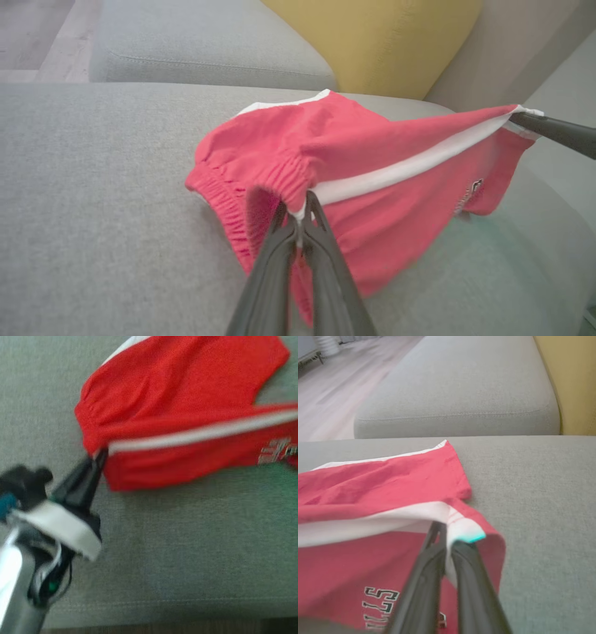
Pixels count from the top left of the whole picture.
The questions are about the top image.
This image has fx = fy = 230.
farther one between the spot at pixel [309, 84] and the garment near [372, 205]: the spot at pixel [309, 84]
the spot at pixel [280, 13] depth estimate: 0.920 m
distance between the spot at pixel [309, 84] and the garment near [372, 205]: 0.514 m
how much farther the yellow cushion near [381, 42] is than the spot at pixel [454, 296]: 0.368 m
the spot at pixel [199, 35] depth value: 0.473 m
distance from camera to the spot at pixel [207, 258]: 0.156 m
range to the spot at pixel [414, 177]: 0.160 m
